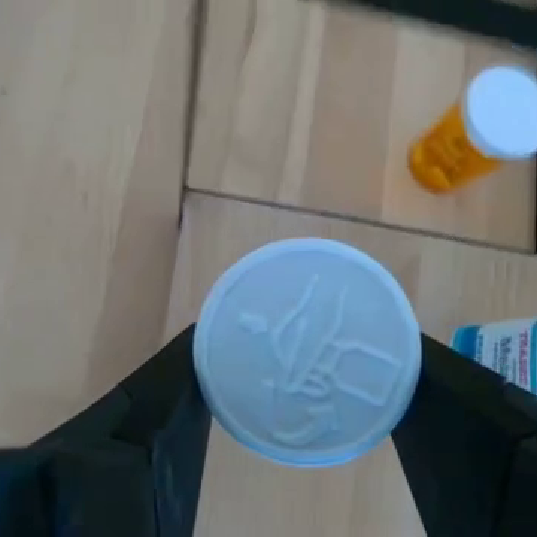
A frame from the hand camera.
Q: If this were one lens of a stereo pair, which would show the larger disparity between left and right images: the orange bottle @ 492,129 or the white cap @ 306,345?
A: the white cap
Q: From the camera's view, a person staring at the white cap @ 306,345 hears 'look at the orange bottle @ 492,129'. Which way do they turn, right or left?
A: right
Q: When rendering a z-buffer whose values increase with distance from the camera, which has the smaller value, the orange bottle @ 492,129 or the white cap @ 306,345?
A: the white cap
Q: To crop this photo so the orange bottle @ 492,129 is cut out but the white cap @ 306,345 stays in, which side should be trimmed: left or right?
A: right
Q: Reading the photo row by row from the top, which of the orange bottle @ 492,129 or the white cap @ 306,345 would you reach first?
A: the orange bottle
